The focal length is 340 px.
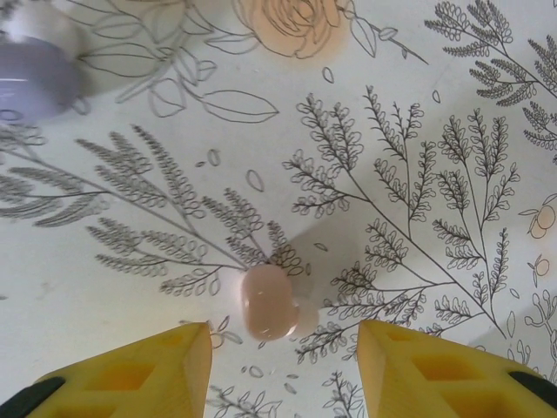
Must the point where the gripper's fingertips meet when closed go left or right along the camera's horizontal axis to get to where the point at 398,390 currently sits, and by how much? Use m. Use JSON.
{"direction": "right", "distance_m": 0.021}

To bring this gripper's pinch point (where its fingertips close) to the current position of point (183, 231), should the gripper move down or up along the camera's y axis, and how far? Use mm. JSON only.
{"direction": "up", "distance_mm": 29}

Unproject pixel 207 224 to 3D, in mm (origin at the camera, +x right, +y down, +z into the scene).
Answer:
(-21, 4, 96)

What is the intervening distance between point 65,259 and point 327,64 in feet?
0.291

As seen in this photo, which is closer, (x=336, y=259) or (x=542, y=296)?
(x=336, y=259)

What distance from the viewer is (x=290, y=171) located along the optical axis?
9.9cm

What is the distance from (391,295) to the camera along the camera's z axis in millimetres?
116

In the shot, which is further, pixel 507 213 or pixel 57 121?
pixel 507 213

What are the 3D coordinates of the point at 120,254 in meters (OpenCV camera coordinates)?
(-0.043, 0.012, 0.091)

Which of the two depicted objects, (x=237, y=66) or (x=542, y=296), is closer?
(x=237, y=66)

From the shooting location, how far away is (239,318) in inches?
4.05

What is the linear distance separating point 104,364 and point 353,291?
0.074 m

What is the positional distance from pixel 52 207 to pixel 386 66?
0.329 feet

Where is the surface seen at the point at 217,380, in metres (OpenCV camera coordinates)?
(-0.020, 0.053, 0.105)

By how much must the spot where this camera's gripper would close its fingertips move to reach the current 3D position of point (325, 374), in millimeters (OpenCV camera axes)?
(14, 20, 22)

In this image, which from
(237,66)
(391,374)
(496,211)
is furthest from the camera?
(496,211)

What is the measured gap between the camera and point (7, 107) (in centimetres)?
6.9

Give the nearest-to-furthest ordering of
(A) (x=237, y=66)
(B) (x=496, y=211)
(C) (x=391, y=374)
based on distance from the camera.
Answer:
1. (C) (x=391, y=374)
2. (A) (x=237, y=66)
3. (B) (x=496, y=211)

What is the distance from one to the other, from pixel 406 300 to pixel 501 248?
43 millimetres

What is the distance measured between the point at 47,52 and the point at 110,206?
3.7 cm

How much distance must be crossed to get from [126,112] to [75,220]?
1.20 inches

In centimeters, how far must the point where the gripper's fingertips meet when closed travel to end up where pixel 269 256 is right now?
2.4

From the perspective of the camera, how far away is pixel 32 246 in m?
0.085

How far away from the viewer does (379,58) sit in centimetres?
10.1

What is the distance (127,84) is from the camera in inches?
3.32

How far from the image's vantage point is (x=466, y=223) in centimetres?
12.0

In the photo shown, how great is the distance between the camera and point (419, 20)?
0.335ft
